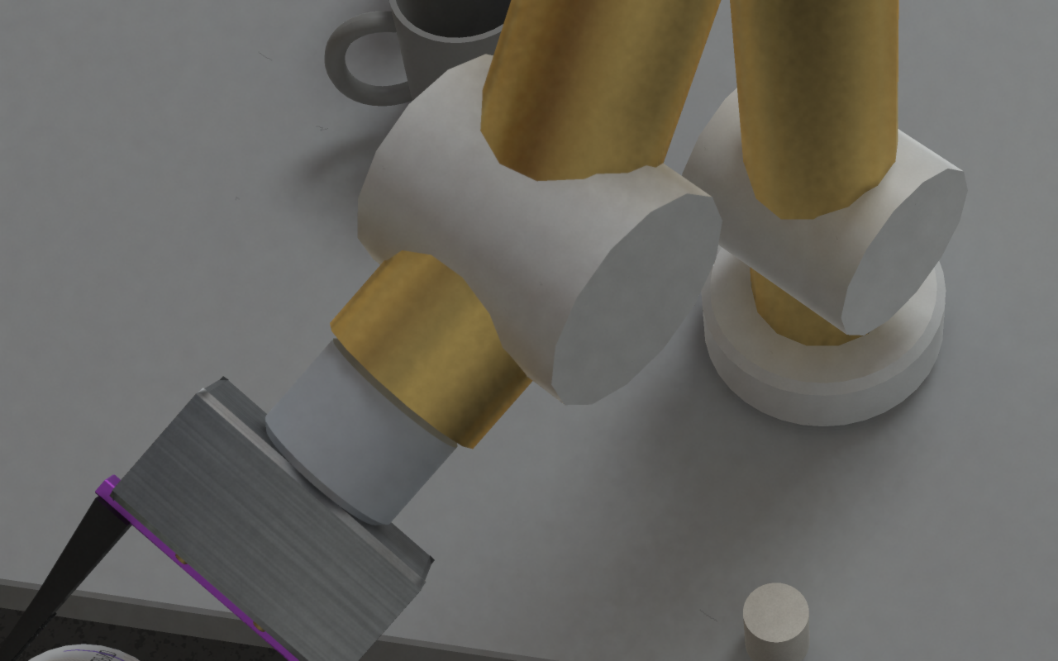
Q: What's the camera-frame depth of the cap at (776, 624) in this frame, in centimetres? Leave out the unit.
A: 107.1
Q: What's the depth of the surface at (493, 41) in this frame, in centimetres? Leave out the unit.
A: 117.2
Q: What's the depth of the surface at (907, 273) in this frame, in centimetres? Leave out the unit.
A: 108.9
